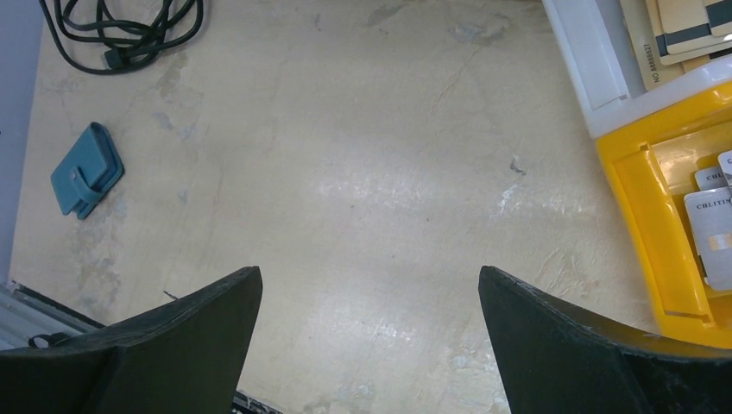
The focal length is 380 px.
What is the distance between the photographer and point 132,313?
0.440 metres

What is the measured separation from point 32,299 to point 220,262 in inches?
14.13

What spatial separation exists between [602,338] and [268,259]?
32.2cm

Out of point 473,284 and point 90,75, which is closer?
point 473,284

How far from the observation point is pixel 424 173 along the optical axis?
302 mm

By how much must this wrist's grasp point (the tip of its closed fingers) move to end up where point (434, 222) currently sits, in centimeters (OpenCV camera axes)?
(5.0, -1.8, 14.9)

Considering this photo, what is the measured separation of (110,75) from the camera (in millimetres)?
470

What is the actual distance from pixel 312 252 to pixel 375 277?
0.214ft

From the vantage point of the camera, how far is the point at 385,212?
0.314 metres

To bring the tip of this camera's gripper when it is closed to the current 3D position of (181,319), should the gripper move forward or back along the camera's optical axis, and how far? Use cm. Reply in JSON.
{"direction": "back", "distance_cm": 6.2}

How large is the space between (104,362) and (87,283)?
0.529 m

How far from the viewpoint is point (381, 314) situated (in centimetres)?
31.3

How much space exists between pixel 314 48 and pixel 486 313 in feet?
0.979

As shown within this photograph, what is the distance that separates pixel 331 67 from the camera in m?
0.339

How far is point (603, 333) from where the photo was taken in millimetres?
80

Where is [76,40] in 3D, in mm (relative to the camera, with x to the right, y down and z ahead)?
(-389, -226, 485)

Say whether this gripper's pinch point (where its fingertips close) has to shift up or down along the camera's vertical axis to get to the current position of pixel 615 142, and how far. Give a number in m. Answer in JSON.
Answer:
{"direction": "up", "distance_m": 0.065}

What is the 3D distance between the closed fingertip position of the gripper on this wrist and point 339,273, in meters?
0.185

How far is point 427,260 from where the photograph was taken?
0.298 metres

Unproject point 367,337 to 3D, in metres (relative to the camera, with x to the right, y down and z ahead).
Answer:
(-0.005, 0.106, 0.318)

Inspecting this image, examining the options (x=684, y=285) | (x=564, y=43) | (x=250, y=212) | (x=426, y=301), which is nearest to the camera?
(x=684, y=285)

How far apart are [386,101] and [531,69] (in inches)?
4.49

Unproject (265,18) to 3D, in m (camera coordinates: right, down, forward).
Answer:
(-0.108, -0.194, 0.371)

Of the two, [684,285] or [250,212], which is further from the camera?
[250,212]

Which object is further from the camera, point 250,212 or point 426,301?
point 250,212

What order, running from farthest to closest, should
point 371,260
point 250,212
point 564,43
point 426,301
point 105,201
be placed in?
point 105,201 → point 250,212 → point 371,260 → point 426,301 → point 564,43

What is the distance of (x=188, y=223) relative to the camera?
405 mm
